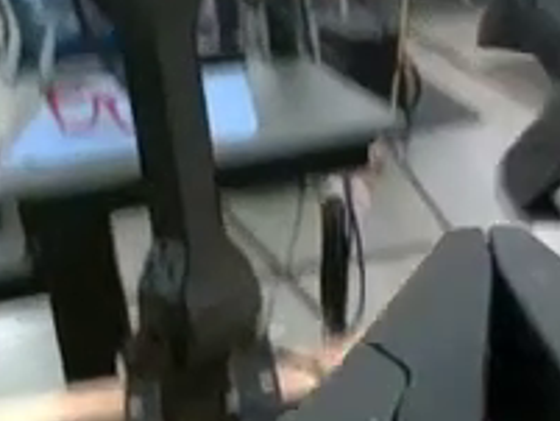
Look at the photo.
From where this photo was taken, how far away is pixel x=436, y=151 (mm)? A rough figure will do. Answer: 4005 millimetres
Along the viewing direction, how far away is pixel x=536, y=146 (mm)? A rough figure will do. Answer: 284 millimetres
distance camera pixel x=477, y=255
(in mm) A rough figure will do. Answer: 95 millimetres
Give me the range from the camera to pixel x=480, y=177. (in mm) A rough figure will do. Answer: 3636 millimetres
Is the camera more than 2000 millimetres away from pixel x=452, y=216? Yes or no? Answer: Yes
